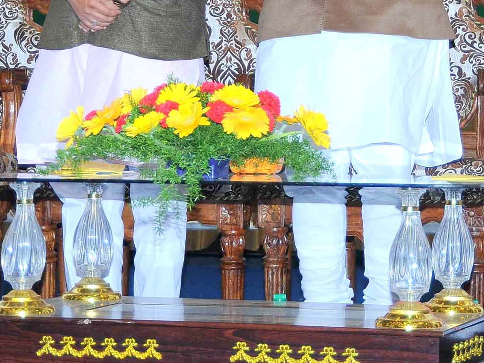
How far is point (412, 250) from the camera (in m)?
3.06
